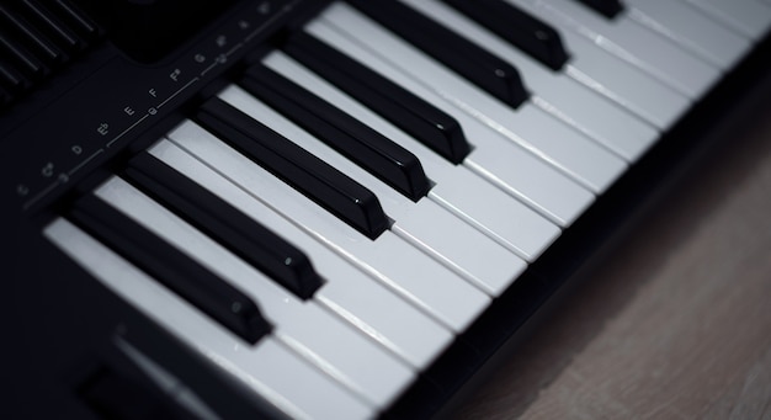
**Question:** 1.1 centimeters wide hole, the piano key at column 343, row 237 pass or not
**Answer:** No.

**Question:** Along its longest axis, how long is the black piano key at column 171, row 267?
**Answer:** It's 8 centimeters long.

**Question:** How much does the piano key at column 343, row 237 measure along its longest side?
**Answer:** 13 centimeters.

